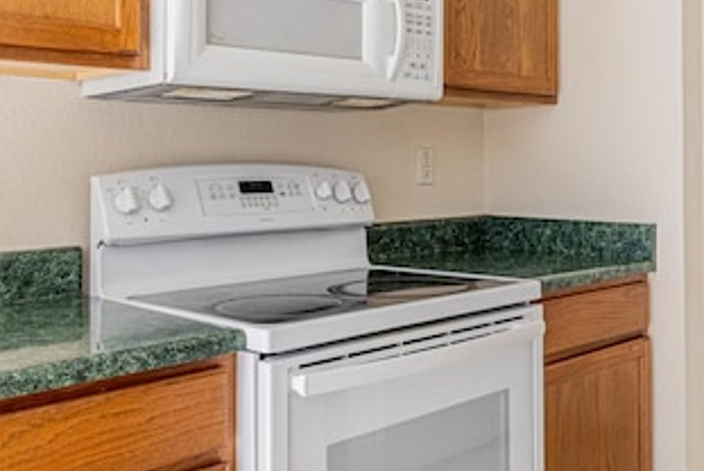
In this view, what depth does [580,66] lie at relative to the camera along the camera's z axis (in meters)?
2.53

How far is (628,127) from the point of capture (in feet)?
7.98

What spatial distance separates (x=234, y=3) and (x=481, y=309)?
0.77 meters

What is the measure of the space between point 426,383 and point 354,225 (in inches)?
26.5

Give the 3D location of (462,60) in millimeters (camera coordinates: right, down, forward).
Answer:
(280, -443, 2262)

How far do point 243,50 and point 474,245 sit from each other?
1.24 meters

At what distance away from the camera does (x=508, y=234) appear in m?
2.76

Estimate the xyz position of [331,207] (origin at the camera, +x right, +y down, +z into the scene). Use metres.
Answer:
(-0.05, -0.07, 2.27)

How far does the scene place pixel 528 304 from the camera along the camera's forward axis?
199 cm

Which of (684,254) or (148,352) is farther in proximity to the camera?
(684,254)

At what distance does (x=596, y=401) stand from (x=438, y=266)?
1.77 ft

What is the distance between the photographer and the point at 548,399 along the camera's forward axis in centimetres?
212

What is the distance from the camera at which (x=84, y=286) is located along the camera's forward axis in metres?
1.96

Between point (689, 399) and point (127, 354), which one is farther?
point (689, 399)

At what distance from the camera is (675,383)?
2.39 metres

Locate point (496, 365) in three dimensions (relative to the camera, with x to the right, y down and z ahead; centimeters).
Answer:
(30, 26, 187)

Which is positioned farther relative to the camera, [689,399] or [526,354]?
[689,399]

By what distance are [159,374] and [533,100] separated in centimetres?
147

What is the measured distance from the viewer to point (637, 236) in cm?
241

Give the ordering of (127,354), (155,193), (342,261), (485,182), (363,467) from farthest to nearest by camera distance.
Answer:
(485,182) > (342,261) > (155,193) > (363,467) > (127,354)

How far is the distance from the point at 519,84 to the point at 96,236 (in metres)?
1.18

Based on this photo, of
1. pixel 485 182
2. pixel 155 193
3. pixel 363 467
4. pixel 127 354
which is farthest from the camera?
pixel 485 182

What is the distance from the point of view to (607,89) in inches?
97.3
